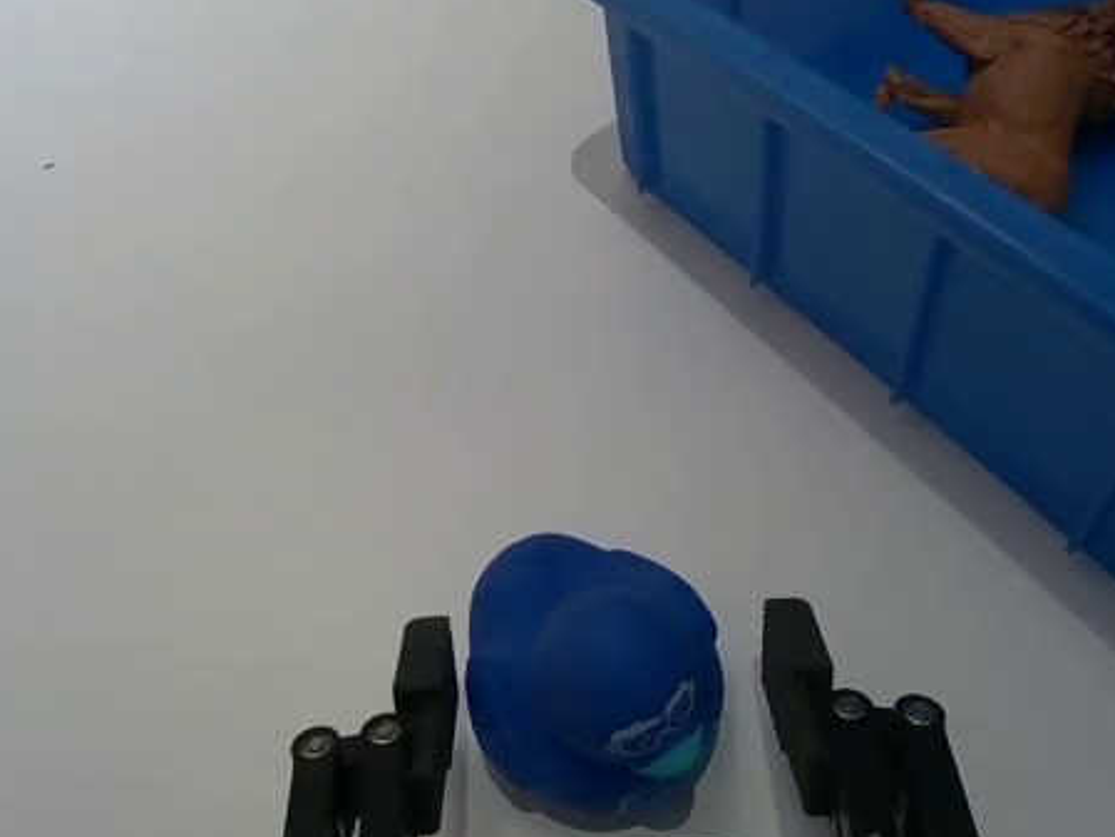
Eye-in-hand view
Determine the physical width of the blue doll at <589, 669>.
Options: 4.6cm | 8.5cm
4.6cm
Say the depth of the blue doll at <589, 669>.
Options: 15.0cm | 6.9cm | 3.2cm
15.0cm
